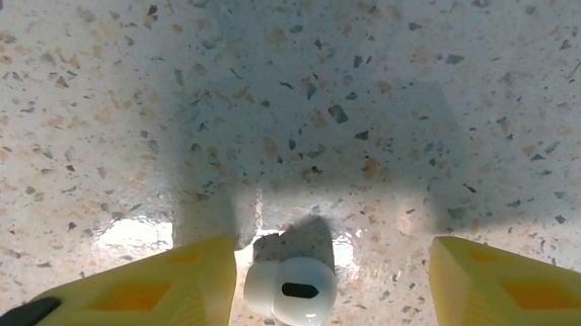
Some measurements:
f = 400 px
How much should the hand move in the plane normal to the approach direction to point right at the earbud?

Left 8 mm, down 4 mm

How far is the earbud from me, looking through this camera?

89 mm

